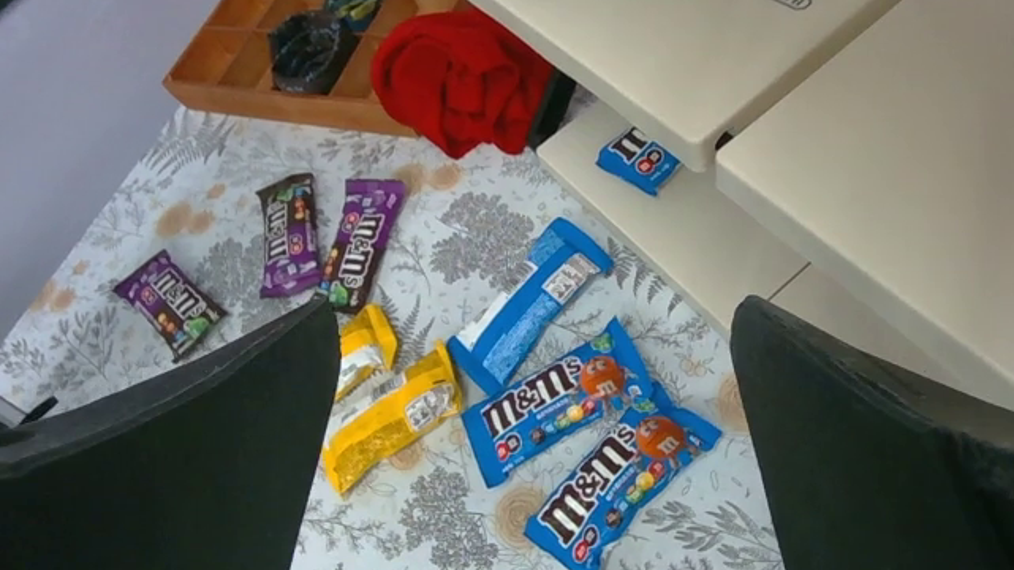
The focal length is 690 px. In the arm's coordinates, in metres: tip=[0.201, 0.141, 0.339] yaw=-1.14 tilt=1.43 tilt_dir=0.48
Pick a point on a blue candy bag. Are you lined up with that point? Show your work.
Blue candy bag: at (491, 345)
Spot straight below the gripper: (709, 526)
Error right in the picture: about -0.145 m
Error up in the picture: about 0.130 m
Picture right, in the arm's axes = (cos(yaw), sin(yaw)) = (cos(-1.14), sin(-1.14)) = (0.418, -0.909)
Picture up, in the arm's axes = (-sin(yaw), cos(yaw)) = (0.909, 0.418)
Move = error right * picture right + error up * picture up = -0.145 * (0.418, -0.909) + 0.130 * (0.909, 0.418) = (0.058, 0.186) m
Target = tip + move = (0.201, 0.141) + (0.058, 0.186) = (0.259, 0.327) m
Distance to move = sqrt(0.058^2 + 0.186^2) = 0.195 m
Lined up (within 0.02 m)? 0.195 >= 0.02, so no
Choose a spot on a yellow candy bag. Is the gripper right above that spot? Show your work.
Yellow candy bag: at (399, 406)
Spot straight below the gripper: (709, 526)
Error right in the picture: about -0.212 m
Error up in the picture: about 0.089 m
Picture right, in the arm's axes = (cos(yaw), sin(yaw)) = (cos(-1.14), sin(-1.14)) = (0.418, -0.909)
Picture up, in the arm's axes = (-sin(yaw), cos(yaw)) = (0.909, 0.418)
Move = error right * picture right + error up * picture up = -0.212 * (0.418, -0.909) + 0.089 * (0.909, 0.418) = (-0.008, 0.230) m
Target = tip + move = (0.201, 0.141) + (-0.008, 0.230) = (0.193, 0.371) m
Distance to move = sqrt((-0.008)^2 + 0.230^2) = 0.230 m
Lined up (within 0.02 m)? 0.230 >= 0.02, so no
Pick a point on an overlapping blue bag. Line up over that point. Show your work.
Overlapping blue bag: at (658, 437)
Spot straight below the gripper: (709, 526)
Error right in the picture: about -0.024 m
Error up in the picture: about 0.052 m
Picture right, in the arm's axes = (cos(yaw), sin(yaw)) = (cos(-1.14), sin(-1.14)) = (0.418, -0.909)
Picture up, in the arm's axes = (-sin(yaw), cos(yaw)) = (0.909, 0.418)
Move = error right * picture right + error up * picture up = -0.024 * (0.418, -0.909) + 0.052 * (0.909, 0.418) = (0.037, 0.044) m
Target = tip + move = (0.201, 0.141) + (0.037, 0.044) = (0.238, 0.185) m
Distance to move = sqrt(0.037^2 + 0.044^2) = 0.057 m
Lined up to begin with (within 0.02 m)? 0.057 >= 0.02, so no
